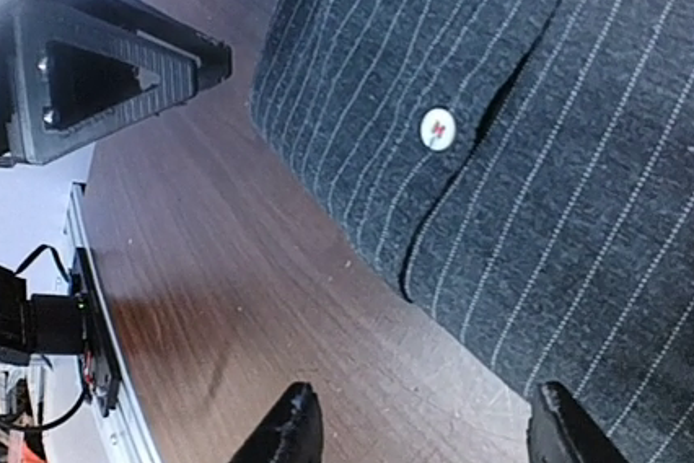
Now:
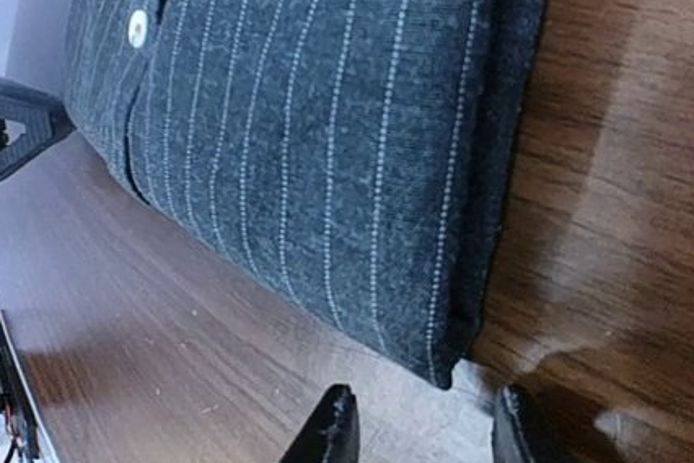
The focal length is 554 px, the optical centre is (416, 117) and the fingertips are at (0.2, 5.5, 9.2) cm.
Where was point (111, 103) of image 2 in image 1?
[386, 195]
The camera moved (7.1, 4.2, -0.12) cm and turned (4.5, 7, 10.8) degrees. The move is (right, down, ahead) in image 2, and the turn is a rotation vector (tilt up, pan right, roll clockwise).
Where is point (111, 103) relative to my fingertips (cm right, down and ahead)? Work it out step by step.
Same point in image 1: (386, 195)
Lens distortion: too large to triangulate
Estimated depth ≈ 16.0 cm
Right of the camera ≈ -9.9 cm
Down from the camera ≈ -0.5 cm
Offset = (right, down, depth) - fingertips = (-9.9, -0.5, 16.0) - (0.2, 5.5, 9.2) = (-10.1, -6.0, 6.8) cm
Between the fingers? no
